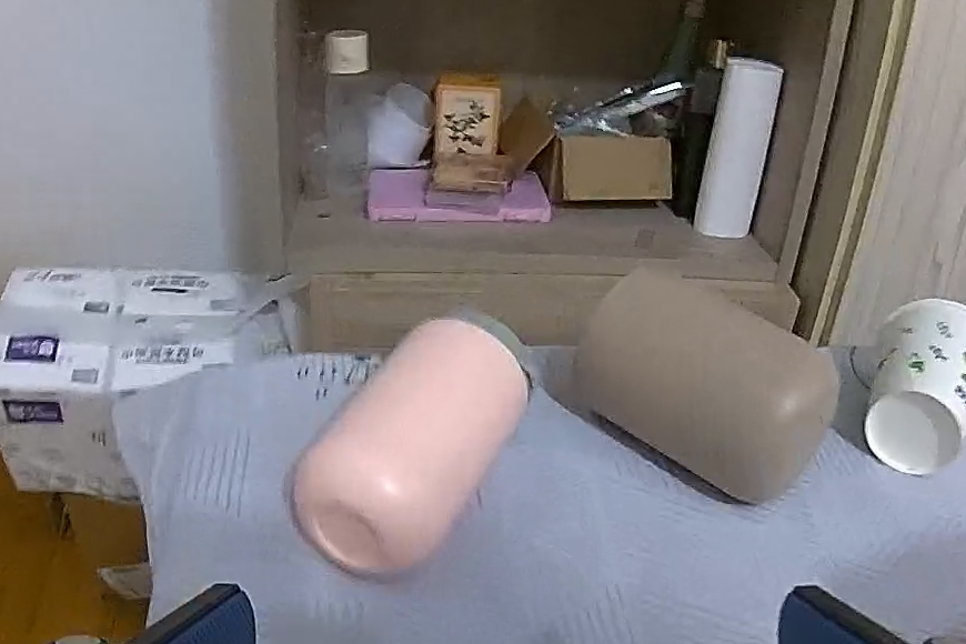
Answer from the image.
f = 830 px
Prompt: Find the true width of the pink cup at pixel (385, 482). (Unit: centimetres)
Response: 5.8cm

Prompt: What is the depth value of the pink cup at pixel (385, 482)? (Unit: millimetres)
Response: 285mm

